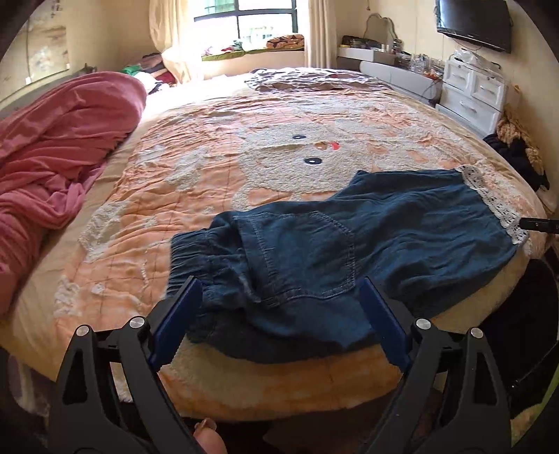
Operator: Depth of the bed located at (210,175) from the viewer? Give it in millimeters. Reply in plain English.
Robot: From the lens, the bed located at (210,175) is about 352 mm away.
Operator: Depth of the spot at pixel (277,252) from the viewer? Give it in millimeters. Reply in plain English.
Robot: From the lens, the spot at pixel (277,252) is about 175 mm away.
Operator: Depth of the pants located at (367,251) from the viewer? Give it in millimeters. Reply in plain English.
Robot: From the lens, the pants located at (367,251) is about 199 mm away.
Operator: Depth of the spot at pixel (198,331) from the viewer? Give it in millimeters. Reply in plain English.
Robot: From the lens, the spot at pixel (198,331) is about 141 mm away.
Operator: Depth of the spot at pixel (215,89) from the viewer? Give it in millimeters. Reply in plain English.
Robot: From the lens, the spot at pixel (215,89) is about 1029 mm away.
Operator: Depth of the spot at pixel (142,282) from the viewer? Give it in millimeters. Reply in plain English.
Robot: From the lens, the spot at pixel (142,282) is about 204 mm away.
